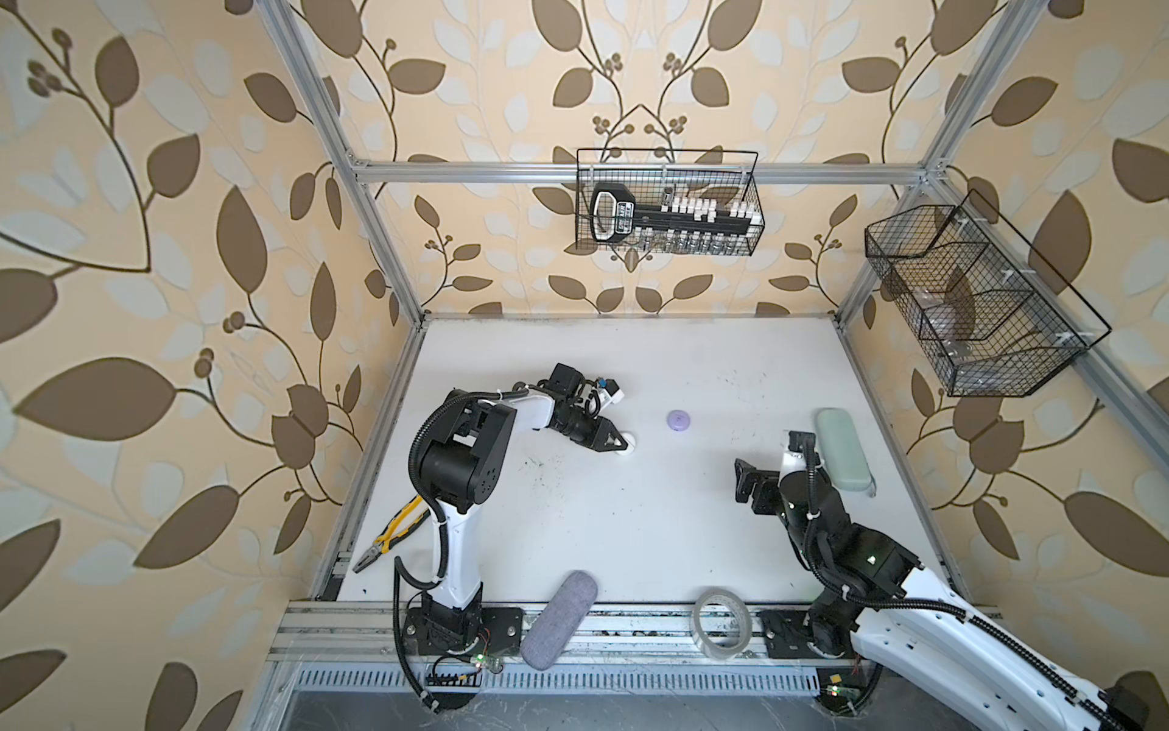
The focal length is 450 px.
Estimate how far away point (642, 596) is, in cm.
78.7
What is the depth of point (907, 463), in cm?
100.4
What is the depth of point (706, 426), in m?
1.006
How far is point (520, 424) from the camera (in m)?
0.664
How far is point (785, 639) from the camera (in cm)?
73.9
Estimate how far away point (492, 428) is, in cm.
56.1
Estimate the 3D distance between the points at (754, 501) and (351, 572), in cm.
72.8
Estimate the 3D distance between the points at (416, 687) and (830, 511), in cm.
67.7
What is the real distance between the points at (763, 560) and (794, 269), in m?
0.697
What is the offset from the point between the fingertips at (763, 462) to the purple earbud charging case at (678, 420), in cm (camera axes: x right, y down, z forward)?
-11.5, -4.6, 20.9
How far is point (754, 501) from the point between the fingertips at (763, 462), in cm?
11.0
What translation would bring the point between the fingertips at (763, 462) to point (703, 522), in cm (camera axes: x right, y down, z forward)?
-8.6, 14.1, 9.2
